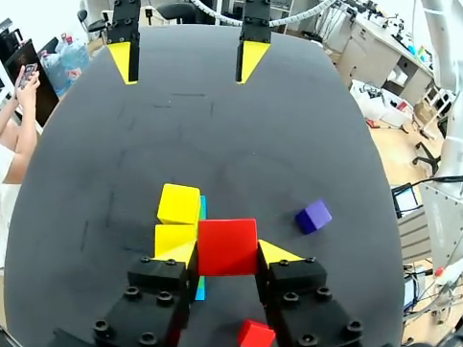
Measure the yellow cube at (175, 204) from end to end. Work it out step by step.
Physical span ≈ 3.2 cm
Opposite edges: (160, 202), (199, 208)
Apparent span = √((199 − 160)² + (208 − 202)²) = 39 px
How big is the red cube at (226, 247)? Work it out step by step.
Physical span ≈ 3.1 cm
Opposite edges: (197, 247), (257, 247)
Apparent span = 257 − 197 = 60 px
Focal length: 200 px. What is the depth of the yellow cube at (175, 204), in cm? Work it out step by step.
Distance from the camera = focal length × physical span ÷ apparent span = 200 × 3.2 ÷ 39 = 16.4 cm
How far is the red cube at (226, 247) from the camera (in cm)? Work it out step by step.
Distance from the camera = focal length × physical span ÷ apparent span = 200 × 3.1 ÷ 60 = 10.3 cm
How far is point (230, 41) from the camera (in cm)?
47.4
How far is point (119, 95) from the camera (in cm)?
33.6
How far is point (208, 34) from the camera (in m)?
0.493
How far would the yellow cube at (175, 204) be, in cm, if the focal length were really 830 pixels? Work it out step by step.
Distance from the camera = focal length × physical span ÷ apparent span = 830 × 3.2 ÷ 39 = 68.1 cm
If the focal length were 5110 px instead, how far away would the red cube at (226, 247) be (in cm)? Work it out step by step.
Distance from the camera = focal length × physical span ÷ apparent span = 5110 × 3.1 ÷ 60 = 264.0 cm
